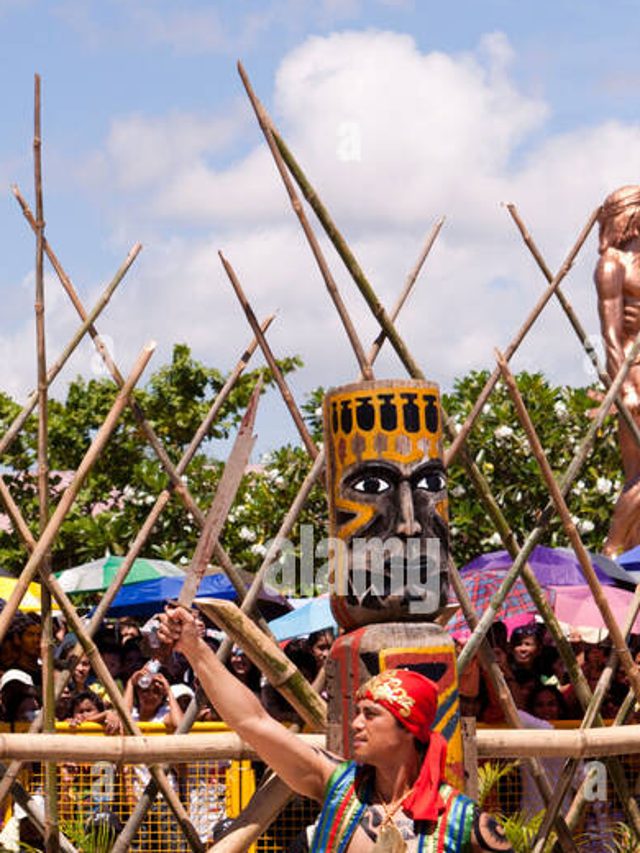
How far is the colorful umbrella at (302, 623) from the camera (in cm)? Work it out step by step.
Edge pixels: (269, 629), (332, 612)
Real span ≈ 35.0 cm
Apparent span = √((332 − 269)² + (629 − 612)²) = 65 px
Focal length ≈ 2420 px
Depth = focal length × real span ÷ apparent span = 2420 × 35.0 ÷ 65 = 1303.1 cm
